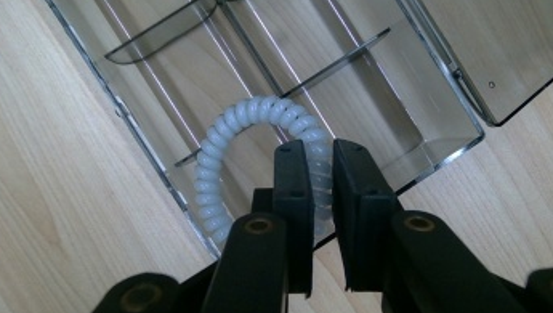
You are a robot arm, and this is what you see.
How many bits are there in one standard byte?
Eight bits

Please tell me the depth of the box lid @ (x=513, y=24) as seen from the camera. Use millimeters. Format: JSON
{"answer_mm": 186}

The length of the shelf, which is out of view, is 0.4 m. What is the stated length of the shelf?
0.4 m

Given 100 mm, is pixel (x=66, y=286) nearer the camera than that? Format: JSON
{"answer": false}

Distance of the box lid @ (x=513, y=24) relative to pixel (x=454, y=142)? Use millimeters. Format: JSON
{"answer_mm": 85}

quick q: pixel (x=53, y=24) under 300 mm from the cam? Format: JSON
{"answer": true}

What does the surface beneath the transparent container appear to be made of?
The surface appears to be made of wood or a wood-effect material.

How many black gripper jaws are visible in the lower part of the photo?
There are two black gripper jaws.

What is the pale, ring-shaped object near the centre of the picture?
It appears to be a spiral hair tie.

